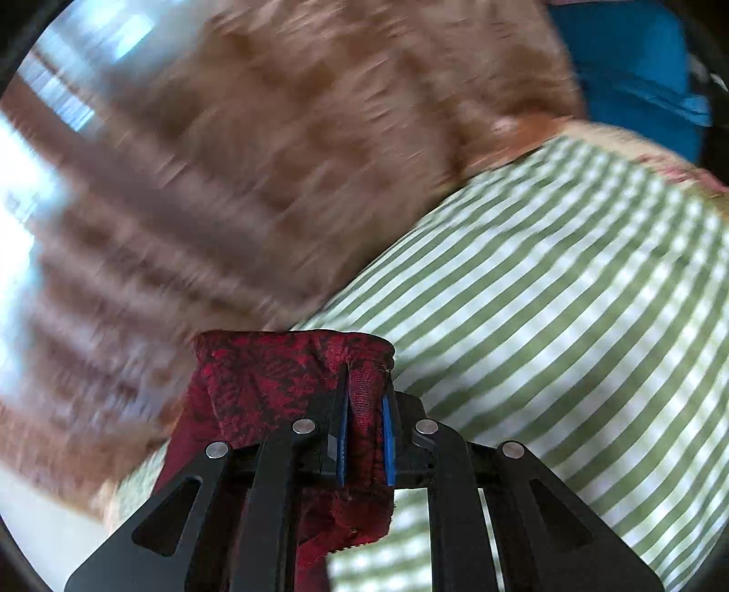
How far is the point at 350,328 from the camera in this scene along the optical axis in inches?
12.40

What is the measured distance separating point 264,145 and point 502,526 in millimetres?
325

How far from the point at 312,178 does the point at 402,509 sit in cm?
34.4

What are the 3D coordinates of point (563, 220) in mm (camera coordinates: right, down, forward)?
(211, -89, 235)

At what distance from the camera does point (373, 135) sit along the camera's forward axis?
0.984 feet

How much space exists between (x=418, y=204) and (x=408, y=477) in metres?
0.39

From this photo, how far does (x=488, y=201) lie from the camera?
0.996ft

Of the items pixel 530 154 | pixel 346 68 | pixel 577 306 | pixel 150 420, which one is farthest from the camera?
pixel 150 420

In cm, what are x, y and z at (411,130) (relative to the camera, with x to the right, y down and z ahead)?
(5.8, -21.5, 29.8)

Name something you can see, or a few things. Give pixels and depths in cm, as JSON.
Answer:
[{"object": "red garment", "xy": [273, 383], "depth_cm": 14.5}, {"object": "checked cloth", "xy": [546, 319], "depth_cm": 20.3}]

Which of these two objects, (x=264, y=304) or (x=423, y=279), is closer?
(x=423, y=279)

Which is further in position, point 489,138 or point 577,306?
point 489,138

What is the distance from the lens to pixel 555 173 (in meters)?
0.26

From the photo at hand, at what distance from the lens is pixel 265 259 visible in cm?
31.1

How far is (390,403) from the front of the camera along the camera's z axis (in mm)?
91

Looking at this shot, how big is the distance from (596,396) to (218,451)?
8.96 inches

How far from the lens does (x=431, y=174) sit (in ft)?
1.18

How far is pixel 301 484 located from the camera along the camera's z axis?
6.1 centimetres
